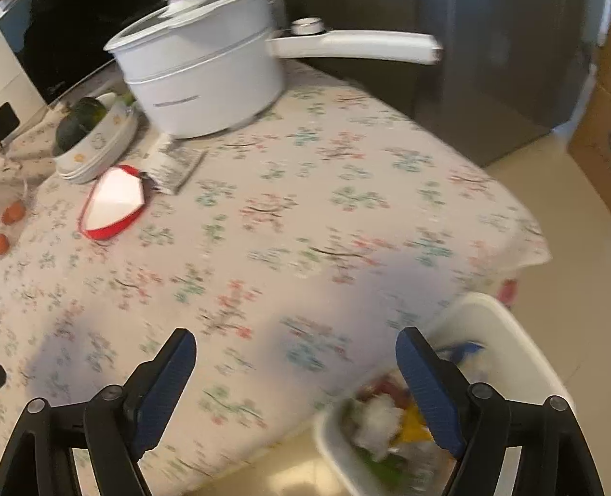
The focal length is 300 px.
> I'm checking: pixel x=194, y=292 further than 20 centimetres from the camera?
Yes
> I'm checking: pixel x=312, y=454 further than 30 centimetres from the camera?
Yes
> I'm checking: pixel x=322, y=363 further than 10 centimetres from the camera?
Yes
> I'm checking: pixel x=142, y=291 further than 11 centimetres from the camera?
Yes
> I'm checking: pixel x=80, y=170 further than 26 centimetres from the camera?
Yes
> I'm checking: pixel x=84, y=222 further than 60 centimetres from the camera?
No
